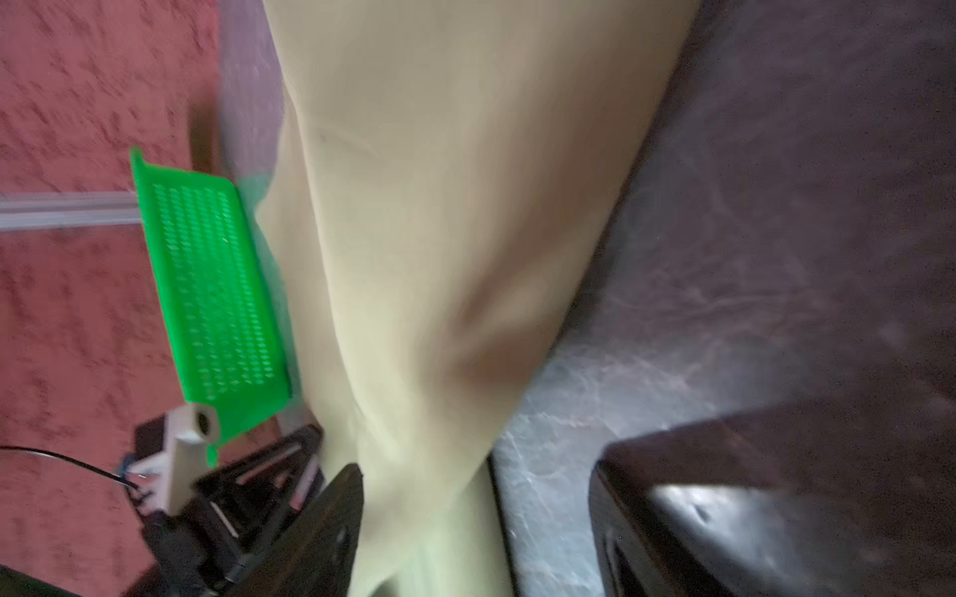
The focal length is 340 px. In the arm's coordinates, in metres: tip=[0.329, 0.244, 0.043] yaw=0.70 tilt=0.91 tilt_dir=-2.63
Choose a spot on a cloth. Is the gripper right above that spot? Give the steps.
Cloth: pixel (469, 117)
Spot straight below the gripper: (537, 433)
Error right in the image ≈ -0.018 m
Error up in the image ≈ 0.091 m
Image right, in the arm's axes = (cos(yaw), sin(yaw)) = (cos(0.70), sin(0.70)) = (0.765, 0.644)
Image up, in the arm's axes = (-sin(yaw), cos(yaw)) = (-0.644, 0.765)
Move = error right × image right + error up × image up = -0.018 × (0.765, 0.644) + 0.091 × (-0.644, 0.765) = (-0.072, 0.058) m
New position = tip + move = (0.329, 0.244) + (-0.072, 0.058) = (0.257, 0.302) m
Distance to move = √((-0.072)² + 0.058²) = 0.092 m
Lined up (within 0.02 m)? 0.092 ≥ 0.02, so no
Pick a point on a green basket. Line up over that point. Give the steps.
Green basket: pixel (214, 297)
Spot straight below the gripper: (537, 433)
Error right in the image ≈ -0.430 m
Error up in the image ≈ -0.056 m, ignoring height (the point only appears above the landing spot because of the viewpoint)
Image right, in the arm's axes = (cos(yaw), sin(yaw)) = (cos(0.70), sin(0.70)) = (0.765, 0.644)
Image up, in the arm's axes = (-sin(yaw), cos(yaw)) = (-0.644, 0.765)
Move = error right × image right + error up × image up = -0.430 × (0.765, 0.644) + (-0.056) × (-0.644, 0.765) = (-0.293, -0.320) m
New position = tip + move = (0.329, 0.244) + (-0.293, -0.320) = (0.036, -0.076) m
Distance to move = √((-0.293)² + (-0.320)²) = 0.434 m
Lined up to begin with (within 0.02 m)? 0.434 ≥ 0.02, so no
